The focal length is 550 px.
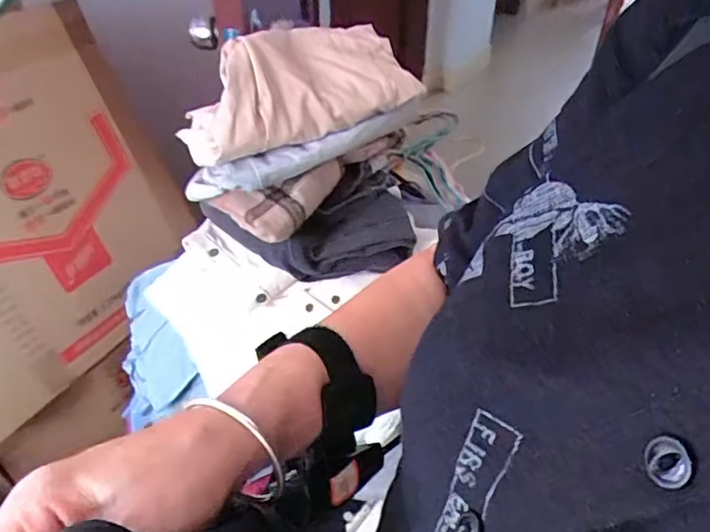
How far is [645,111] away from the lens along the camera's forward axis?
0.664 ft

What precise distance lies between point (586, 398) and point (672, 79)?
12.2cm

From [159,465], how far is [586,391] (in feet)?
0.535

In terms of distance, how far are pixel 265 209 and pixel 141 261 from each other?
50.1 cm

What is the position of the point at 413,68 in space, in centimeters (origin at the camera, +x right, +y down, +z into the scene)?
(26.9, -91.4, 255.9)

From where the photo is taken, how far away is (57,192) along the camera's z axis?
88.0 centimetres

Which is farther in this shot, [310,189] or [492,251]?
[310,189]

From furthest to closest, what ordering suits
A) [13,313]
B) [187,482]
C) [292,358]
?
[13,313]
[292,358]
[187,482]

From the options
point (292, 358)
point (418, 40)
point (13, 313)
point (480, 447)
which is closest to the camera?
point (480, 447)

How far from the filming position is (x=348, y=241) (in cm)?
66.9

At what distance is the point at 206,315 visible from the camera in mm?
704

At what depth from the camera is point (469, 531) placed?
6.82 inches

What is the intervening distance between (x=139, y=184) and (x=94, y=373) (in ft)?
1.103

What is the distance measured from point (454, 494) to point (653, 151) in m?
0.135

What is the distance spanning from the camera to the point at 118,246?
966mm

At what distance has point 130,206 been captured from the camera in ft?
3.205

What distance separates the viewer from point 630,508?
140 millimetres

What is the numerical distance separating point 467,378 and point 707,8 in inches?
6.62

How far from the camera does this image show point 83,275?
0.919 meters

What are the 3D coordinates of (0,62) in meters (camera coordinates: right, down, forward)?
(-0.499, -0.286, 0.780)

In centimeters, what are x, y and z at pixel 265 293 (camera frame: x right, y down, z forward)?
(-11.0, 3.4, 68.5)

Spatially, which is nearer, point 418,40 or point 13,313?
point 13,313

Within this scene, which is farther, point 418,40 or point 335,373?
point 418,40
